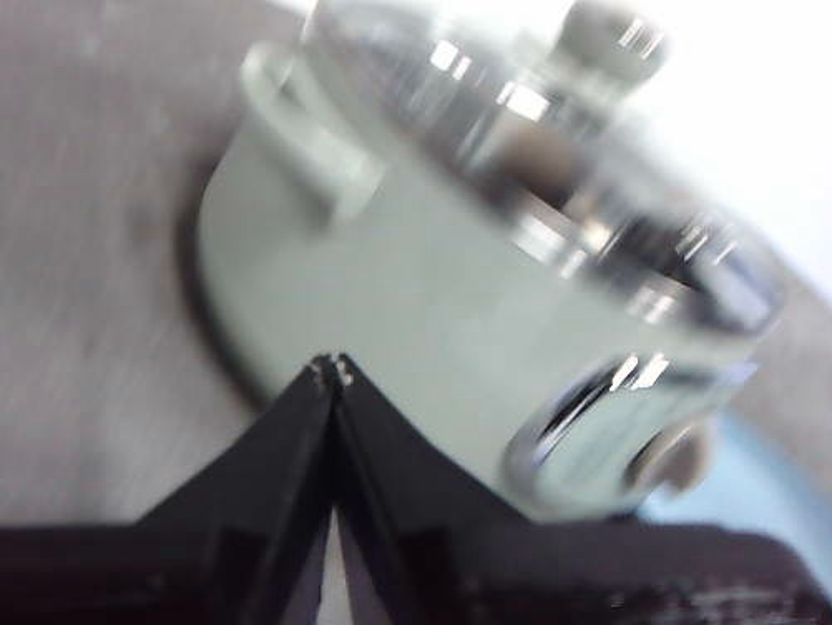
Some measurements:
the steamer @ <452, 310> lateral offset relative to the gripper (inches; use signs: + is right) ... 1.6
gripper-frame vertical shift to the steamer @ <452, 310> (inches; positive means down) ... 1.7
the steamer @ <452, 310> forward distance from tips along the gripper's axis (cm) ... 11.3
